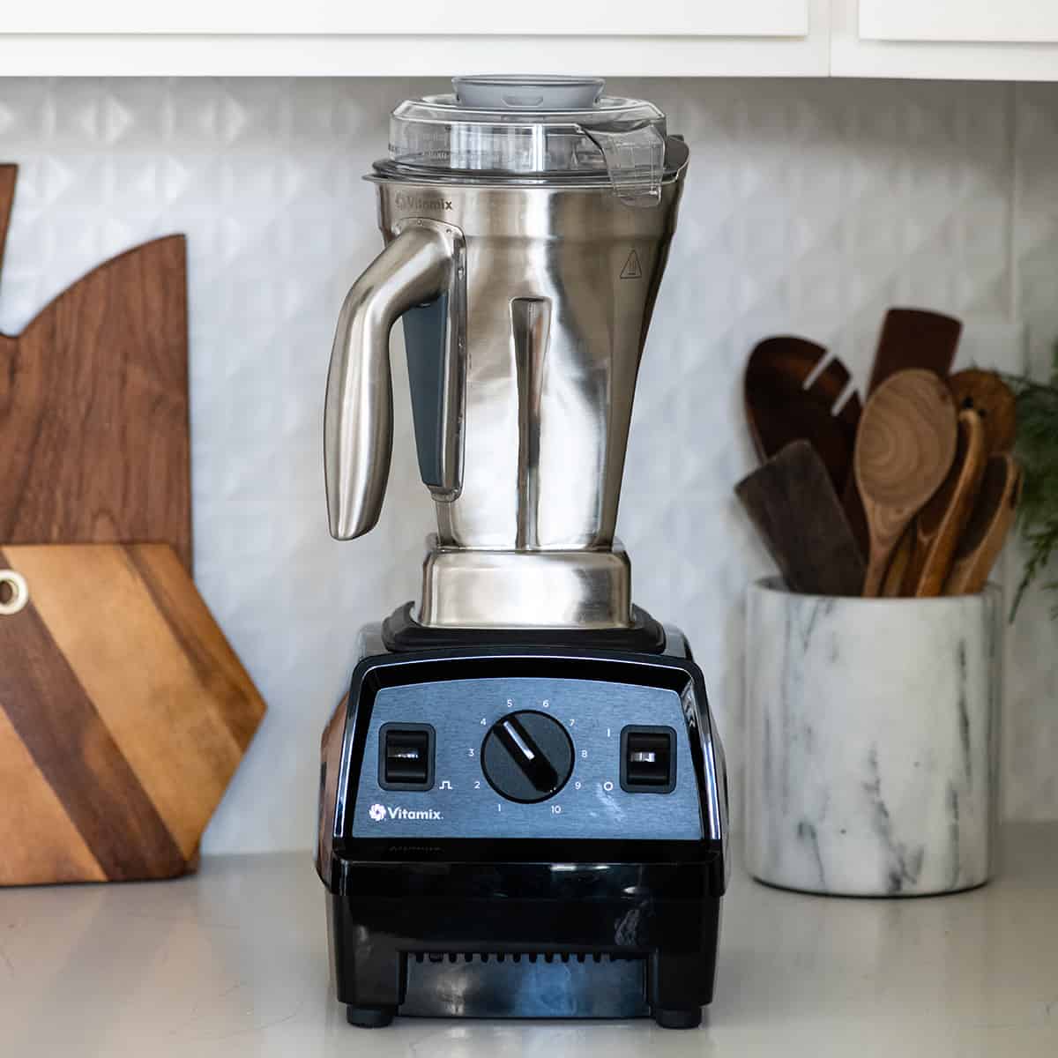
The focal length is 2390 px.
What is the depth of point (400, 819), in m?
1.125
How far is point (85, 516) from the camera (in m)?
1.393
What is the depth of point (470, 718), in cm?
113.0
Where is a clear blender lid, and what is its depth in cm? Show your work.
Location: (533, 136)
Edges: (390, 122), (665, 144)
Size in pixels = √((665 - 390)² + (144 - 122)²) = 276 px
True size ≈ 13.4 cm
Depth = focal length · true size / size in pixels = 2390 · 13.4 / 276 = 116.0 cm
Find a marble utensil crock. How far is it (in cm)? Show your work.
Location: (872, 740)
Edges: (868, 599), (875, 895)
Size in pixels = √((875 - 868)² + (895 - 599)²) = 296 px
True size ≈ 16.6 cm
Depth = focal length · true size / size in pixels = 2390 · 16.6 / 296 = 134.0 cm
